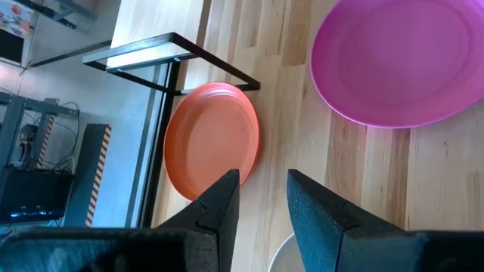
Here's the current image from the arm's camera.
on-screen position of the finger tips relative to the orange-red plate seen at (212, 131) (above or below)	below
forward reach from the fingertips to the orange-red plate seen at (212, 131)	0.31 m
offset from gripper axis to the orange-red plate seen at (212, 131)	0.06 m to the left, 0.08 m down
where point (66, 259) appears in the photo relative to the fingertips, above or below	below
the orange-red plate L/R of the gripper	left
